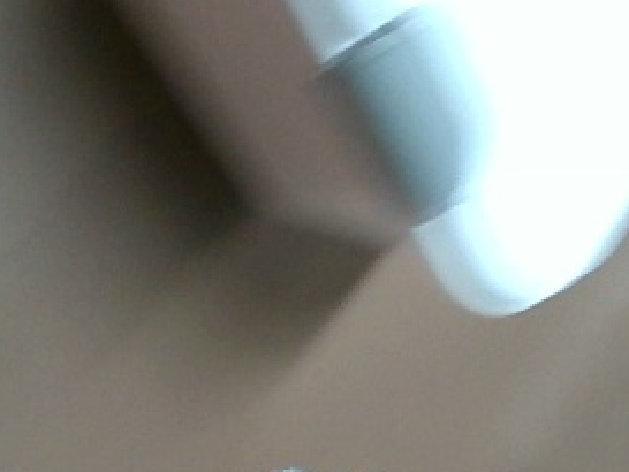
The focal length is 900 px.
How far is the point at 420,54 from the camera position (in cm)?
28.1

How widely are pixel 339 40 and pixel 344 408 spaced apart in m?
0.279

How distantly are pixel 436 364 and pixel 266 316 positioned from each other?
14.7 centimetres

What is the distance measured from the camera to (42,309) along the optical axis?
36.9cm

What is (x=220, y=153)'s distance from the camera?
426 millimetres

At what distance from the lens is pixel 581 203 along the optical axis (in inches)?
14.18

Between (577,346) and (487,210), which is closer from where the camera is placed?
(487,210)

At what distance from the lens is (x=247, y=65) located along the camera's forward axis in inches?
13.36

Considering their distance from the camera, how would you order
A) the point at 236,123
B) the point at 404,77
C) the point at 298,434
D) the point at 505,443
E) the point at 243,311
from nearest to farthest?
the point at 404,77 < the point at 236,123 < the point at 243,311 < the point at 298,434 < the point at 505,443

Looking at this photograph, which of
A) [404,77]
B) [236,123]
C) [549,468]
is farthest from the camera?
[549,468]

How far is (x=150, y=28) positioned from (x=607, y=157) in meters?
0.200

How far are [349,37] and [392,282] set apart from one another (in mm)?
265

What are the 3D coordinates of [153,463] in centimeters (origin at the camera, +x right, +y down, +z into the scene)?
(-7.7, 10.9, 41.7)

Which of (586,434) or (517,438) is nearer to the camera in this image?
(517,438)

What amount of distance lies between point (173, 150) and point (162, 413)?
12.4cm

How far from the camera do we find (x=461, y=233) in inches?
12.38

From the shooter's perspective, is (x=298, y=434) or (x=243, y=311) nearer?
(x=243, y=311)

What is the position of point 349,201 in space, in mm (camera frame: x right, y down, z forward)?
(13, -13, 359)

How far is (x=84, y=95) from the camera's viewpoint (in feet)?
1.223

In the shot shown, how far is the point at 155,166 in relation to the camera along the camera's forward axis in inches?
15.80

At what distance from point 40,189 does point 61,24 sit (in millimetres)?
68

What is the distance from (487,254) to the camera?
0.323 metres

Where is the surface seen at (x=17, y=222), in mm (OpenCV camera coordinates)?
(-122, -6, 357)
